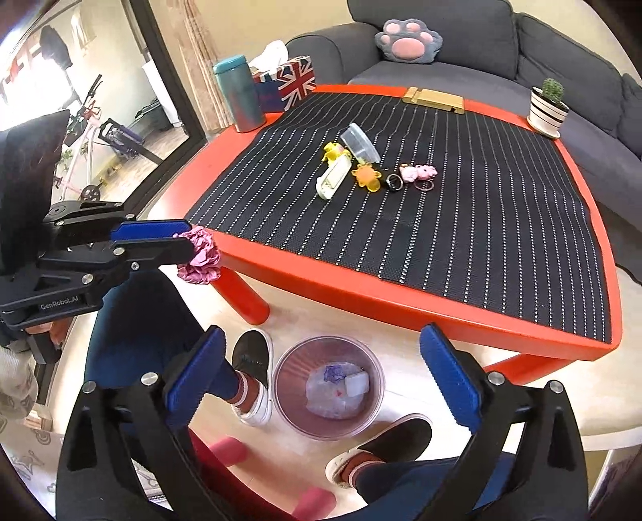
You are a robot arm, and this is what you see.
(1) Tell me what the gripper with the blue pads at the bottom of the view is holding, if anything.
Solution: It isn't holding anything; its jaws are open and empty.
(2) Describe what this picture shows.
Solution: Black grippers with blue pads reach toward a red-edged table with a dark striped mat and small items on it, with a bin on the floor below, a grey sofa behind and people's legs nearby.
(3) How much farther into the scene does the round translucent purple bin at (328,387) lie than the round translucent trash bin at (363,425) in meters? Format: JSON
Solution: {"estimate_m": 0.203}
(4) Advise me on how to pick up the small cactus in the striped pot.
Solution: Grip it gently by the sides of the pot, keeping it upright and avoiding the spiny plant.
